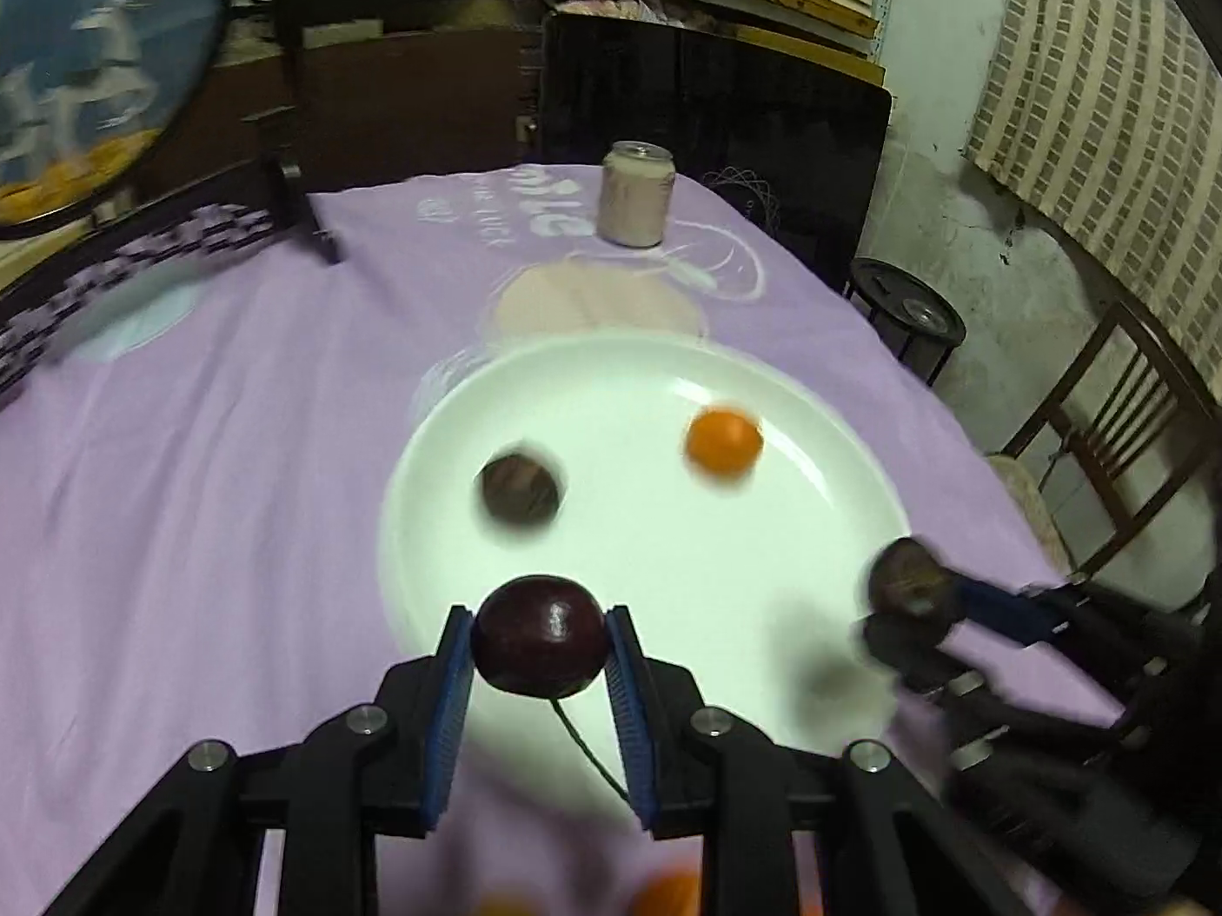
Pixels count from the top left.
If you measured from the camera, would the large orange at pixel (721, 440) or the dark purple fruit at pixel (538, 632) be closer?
The dark purple fruit

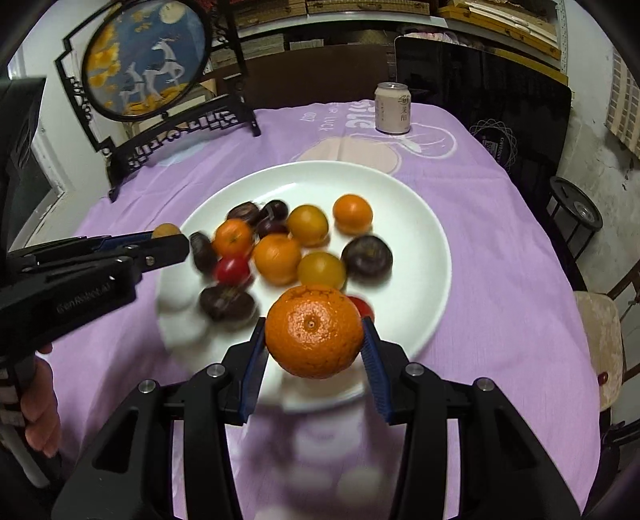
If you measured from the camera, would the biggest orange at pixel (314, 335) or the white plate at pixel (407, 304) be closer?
The biggest orange

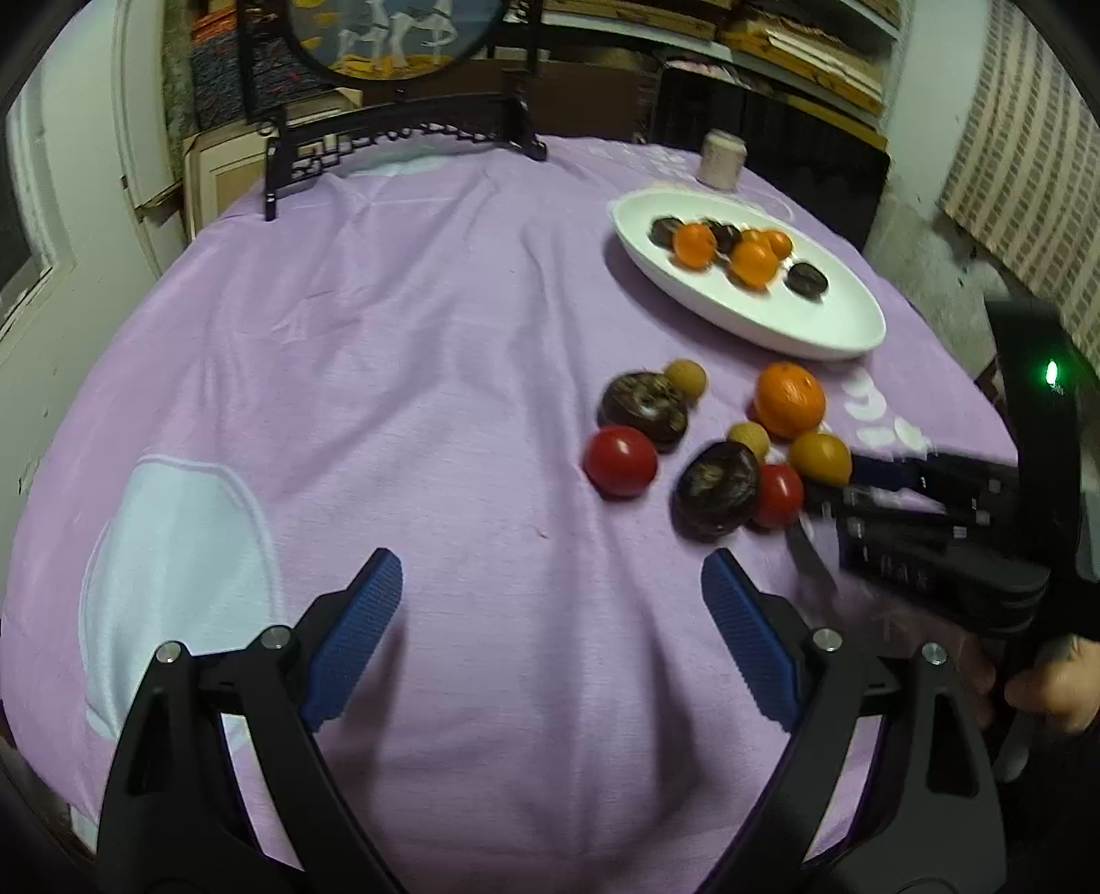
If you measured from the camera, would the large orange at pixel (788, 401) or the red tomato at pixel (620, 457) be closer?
The red tomato

